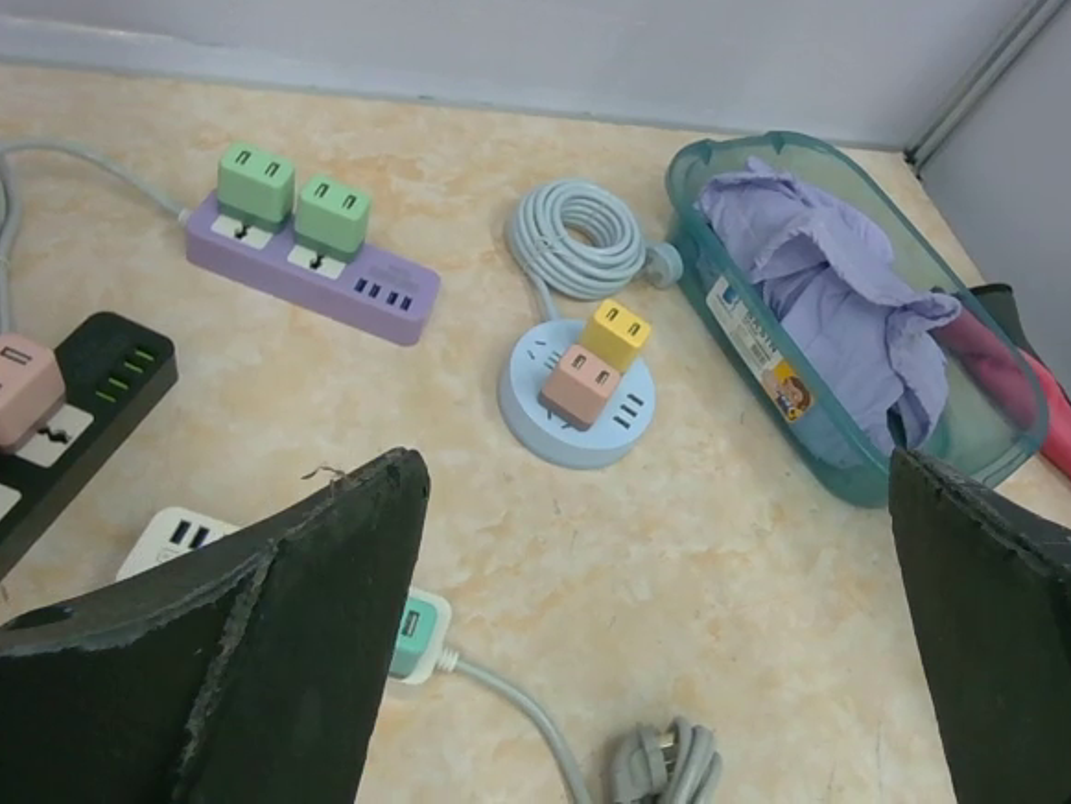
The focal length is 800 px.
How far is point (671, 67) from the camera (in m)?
0.81
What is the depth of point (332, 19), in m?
0.64
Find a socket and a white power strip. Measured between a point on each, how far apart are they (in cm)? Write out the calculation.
Socket: at (373, 292), depth ≈ 53.3 cm
White power strip: at (183, 528), depth ≈ 40.1 cm
Difference in the image plane ≈ 14.1 cm
Depth difference = 53.3 - 40.1 = 13.2 cm
Total distance = sqrt(difference in the image plane^2 + depth difference^2) = sqrt(14.1^2 + 13.2^2) = 19.3 cm
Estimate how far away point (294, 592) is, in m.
0.10
